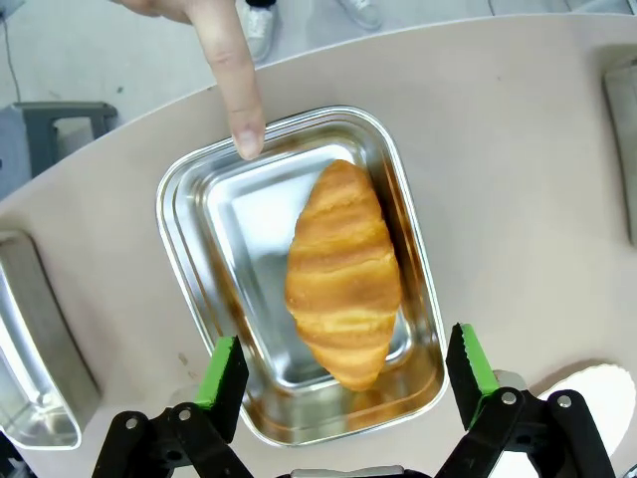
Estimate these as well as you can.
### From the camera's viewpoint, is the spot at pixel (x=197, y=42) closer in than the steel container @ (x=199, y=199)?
no

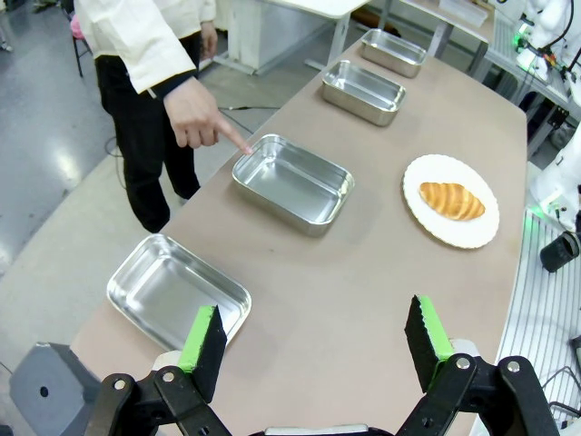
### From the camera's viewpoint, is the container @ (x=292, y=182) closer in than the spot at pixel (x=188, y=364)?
no

